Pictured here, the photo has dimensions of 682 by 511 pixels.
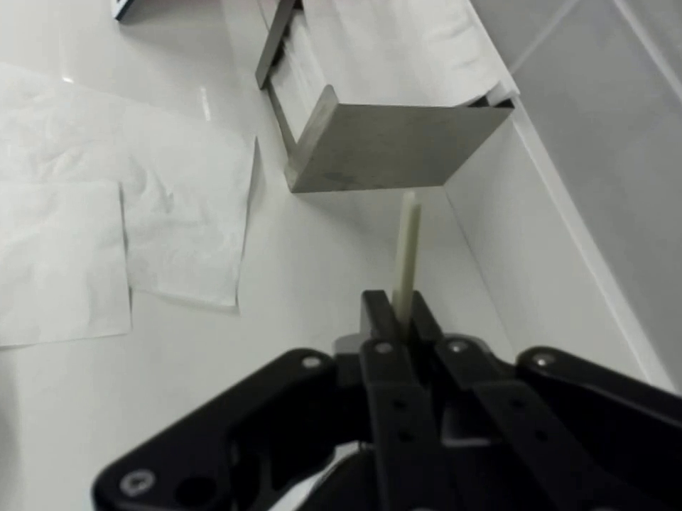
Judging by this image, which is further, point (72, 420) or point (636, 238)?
point (636, 238)

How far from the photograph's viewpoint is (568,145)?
437 mm

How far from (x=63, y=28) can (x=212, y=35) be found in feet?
0.43

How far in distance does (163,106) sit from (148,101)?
13 mm

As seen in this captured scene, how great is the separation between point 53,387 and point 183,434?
263mm

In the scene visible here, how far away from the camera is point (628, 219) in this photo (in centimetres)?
40.0

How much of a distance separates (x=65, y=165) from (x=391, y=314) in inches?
12.68

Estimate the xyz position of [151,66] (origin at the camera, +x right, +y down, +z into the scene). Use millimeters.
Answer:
(-167, -167, 449)

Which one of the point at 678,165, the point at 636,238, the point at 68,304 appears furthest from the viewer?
the point at 636,238

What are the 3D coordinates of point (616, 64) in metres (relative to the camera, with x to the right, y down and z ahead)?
(0.199, -0.139, 0.397)

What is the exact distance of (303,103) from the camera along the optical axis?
0.43 m

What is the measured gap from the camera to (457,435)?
0.11 meters

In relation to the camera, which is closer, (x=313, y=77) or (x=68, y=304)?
(x=68, y=304)

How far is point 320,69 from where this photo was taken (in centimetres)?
39.3

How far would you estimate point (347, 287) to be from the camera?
0.43 metres

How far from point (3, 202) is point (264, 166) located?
20.2 cm

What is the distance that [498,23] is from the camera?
0.49 metres

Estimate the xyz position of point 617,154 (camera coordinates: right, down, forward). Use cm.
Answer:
(20.3, -7.5, 40.3)

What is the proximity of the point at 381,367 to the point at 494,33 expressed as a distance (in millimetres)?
462

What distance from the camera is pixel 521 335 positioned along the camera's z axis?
47.3cm

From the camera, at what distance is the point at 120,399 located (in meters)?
0.32

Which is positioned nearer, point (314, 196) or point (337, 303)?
point (337, 303)

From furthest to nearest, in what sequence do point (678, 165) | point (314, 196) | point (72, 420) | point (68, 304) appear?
point (314, 196) → point (678, 165) → point (68, 304) → point (72, 420)
